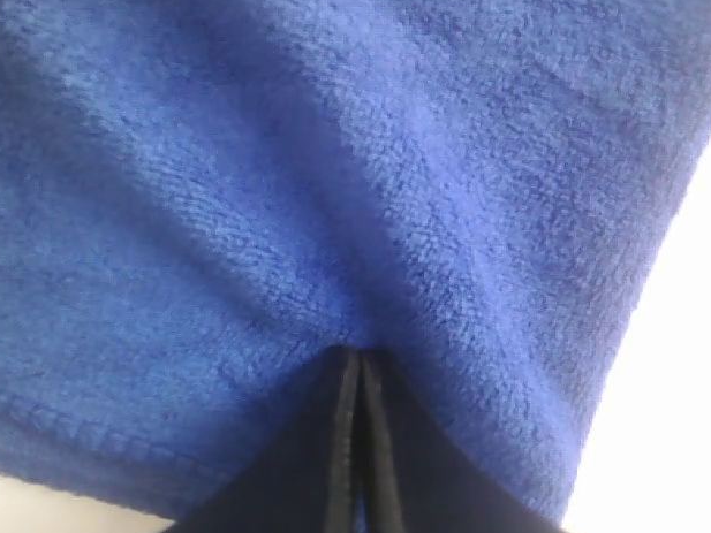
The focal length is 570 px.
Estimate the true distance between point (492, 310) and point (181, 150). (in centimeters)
6.5 centimeters.
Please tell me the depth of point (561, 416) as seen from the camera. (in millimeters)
116 millimeters.
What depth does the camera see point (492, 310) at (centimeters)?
10.7 centimeters.
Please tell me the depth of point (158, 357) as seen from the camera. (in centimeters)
11.7 centimeters.
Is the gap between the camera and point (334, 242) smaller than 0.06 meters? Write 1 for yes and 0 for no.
0
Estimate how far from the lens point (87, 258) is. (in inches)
4.4 inches.
